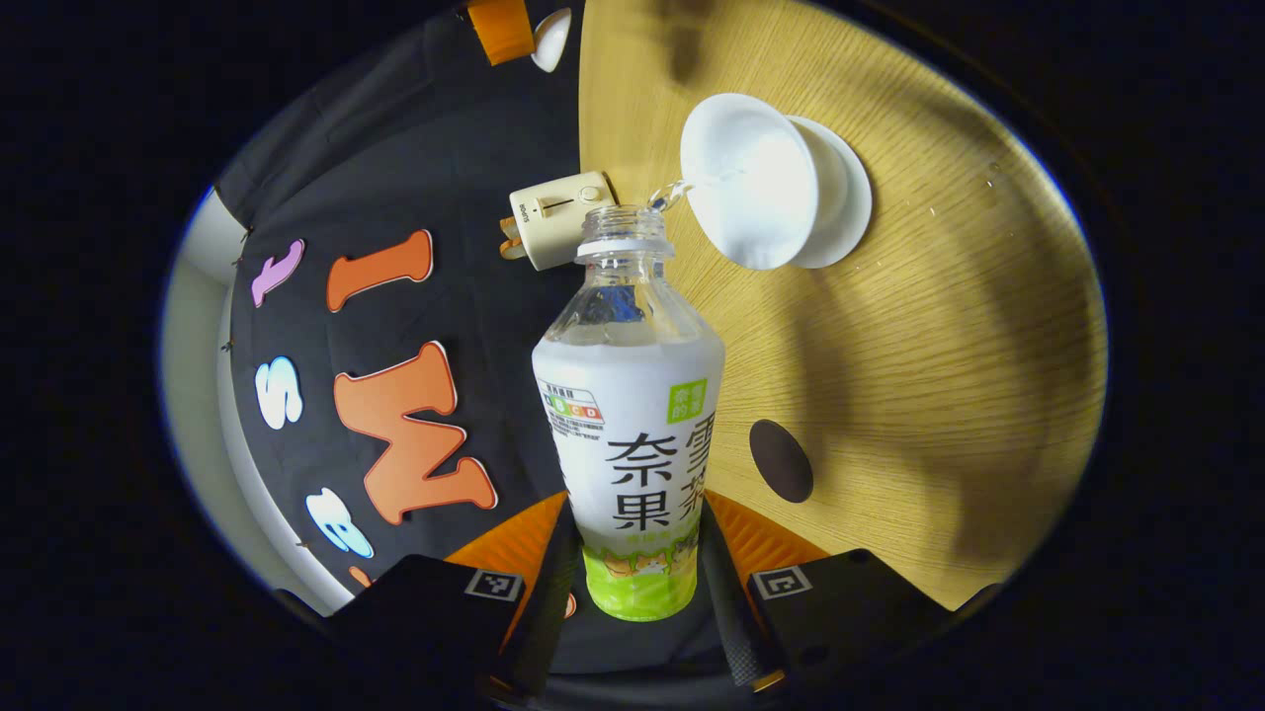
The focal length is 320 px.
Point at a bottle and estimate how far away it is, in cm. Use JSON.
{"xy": [630, 349], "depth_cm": 7.7}
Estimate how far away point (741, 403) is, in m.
0.320
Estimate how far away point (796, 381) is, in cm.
22.0
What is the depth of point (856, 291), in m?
0.137
